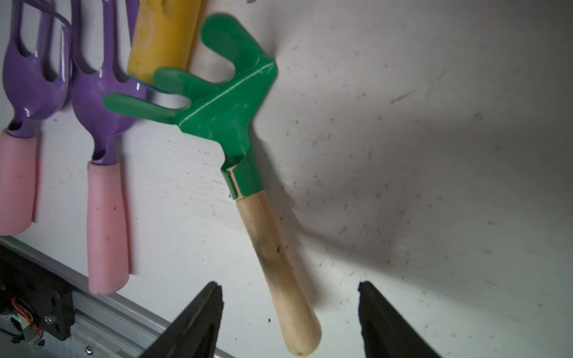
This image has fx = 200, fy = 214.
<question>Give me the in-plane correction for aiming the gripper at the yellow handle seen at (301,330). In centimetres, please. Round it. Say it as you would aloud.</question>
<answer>Right: one centimetre / down: three centimetres</answer>
